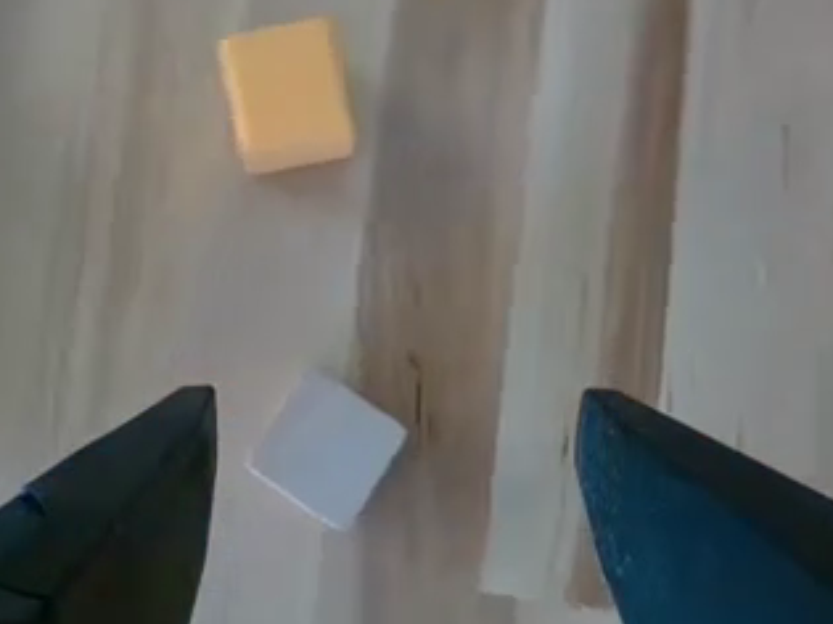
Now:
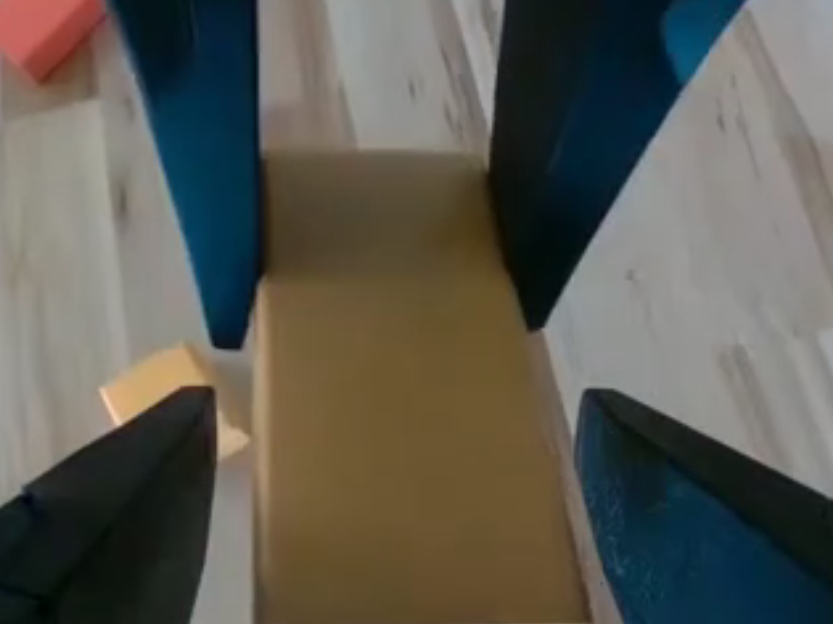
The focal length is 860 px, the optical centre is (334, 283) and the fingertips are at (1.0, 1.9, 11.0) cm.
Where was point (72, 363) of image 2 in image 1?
[179, 11]
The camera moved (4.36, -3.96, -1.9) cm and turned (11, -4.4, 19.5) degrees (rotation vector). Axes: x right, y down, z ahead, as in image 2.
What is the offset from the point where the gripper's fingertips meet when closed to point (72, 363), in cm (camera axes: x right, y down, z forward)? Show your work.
Same point in image 1: (179, 11)
Lens distortion: small
Without the rotation = (179, 11) rotated by (-11, 4.4, -19.5) degrees = (199, 236)
Parallax in x = 199 - 72 = 127 px
Pixels from centre = 199 - 334 = -135 px
Depth = (focal length · move right - pixels from centre · move ahead) / parallax = (860 · 4.36 - (-135) · (-1.9)) / 127 = (3749.6 - 256.5) / 127 = 3493.1 / 127 = 27.5 cm
Right of the camera = (x - centre x) · depth / focal length = (72 - 334) · 27.5 / 860 = -8.4 cm
Down from the camera = (y - centre y) · depth / focal length = (363 - 283) · 27.5 / 860 = 2.6 cm
From the fingertips = (right, down, depth) - fingertips = (-8.4, 2.6, 27.5) - (1.0, 1.9, 11.0) = (-9.4, 0.7, 16.5) cm
Would the fingertips close on that exact spot? no
